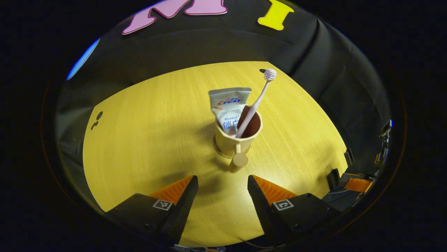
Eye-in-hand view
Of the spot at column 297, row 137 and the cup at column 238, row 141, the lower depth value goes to the cup at column 238, row 141.
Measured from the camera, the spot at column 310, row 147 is 26.6 cm away.
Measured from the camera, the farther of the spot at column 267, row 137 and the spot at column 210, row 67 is the spot at column 210, row 67.
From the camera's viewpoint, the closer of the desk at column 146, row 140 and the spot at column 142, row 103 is the desk at column 146, row 140.
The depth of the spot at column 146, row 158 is 23.4 cm.
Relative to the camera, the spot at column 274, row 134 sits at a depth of 28.5 cm.
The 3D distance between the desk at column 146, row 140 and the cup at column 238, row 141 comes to 25.3 cm.
